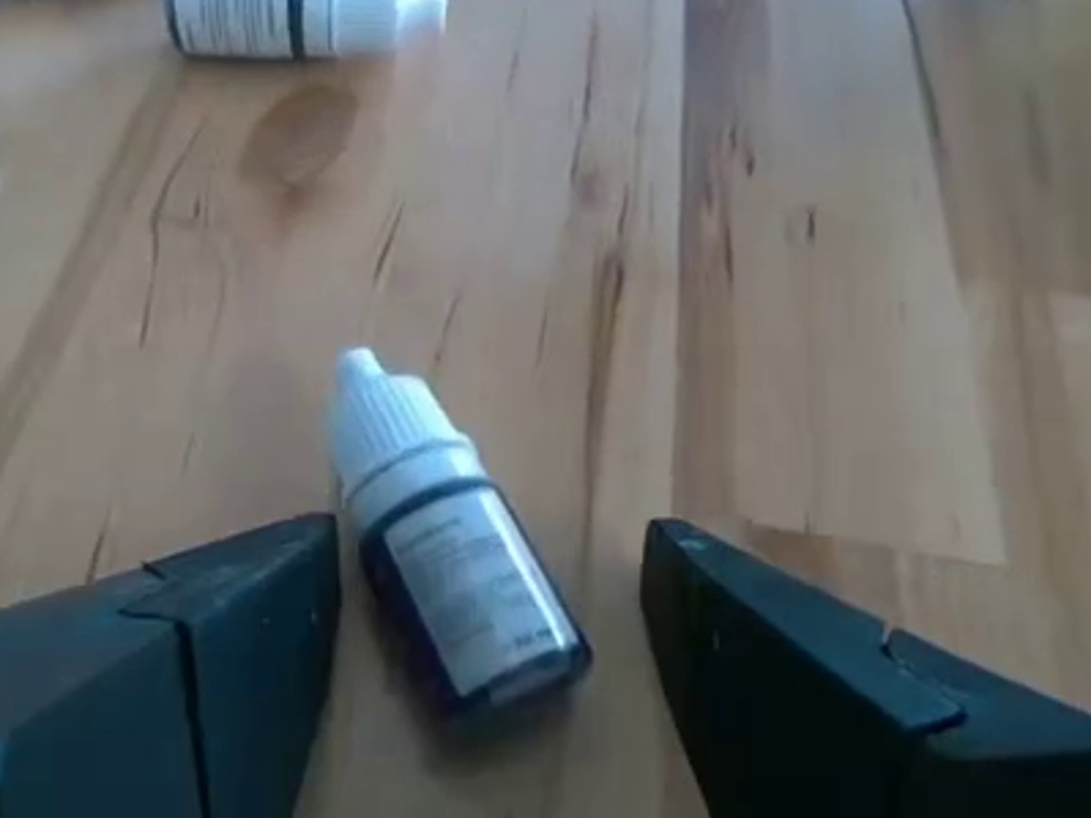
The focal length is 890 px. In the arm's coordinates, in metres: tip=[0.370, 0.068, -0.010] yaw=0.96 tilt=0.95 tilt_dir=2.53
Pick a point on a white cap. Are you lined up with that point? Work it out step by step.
White cap: at (397, 428)
Where the gripper would land if lowered vertically: (504, 552)
Gap right in the picture ≈ -0.013 m
Gap up in the picture ≈ 0.010 m
Picture right, in the arm's axes = (cos(yaw), sin(yaw)) = (cos(0.96), sin(0.96)) = (0.574, 0.819)
Picture up, in the arm's axes = (-sin(yaw), cos(yaw)) = (-0.819, 0.574)
Move = gap right * picture right + gap up * picture up = -0.013 * (0.574, 0.819) + 0.010 * (-0.819, 0.574) = (-0.016, -0.005) m
Goal = tip + move = (0.370, 0.068) + (-0.016, -0.005) = (0.354, 0.063) m
Distance to move = sqrt((-0.016)^2 + (-0.005)^2) = 0.017 m
Lined up (within 0.02 m)? 0.017 < 0.02, so yes
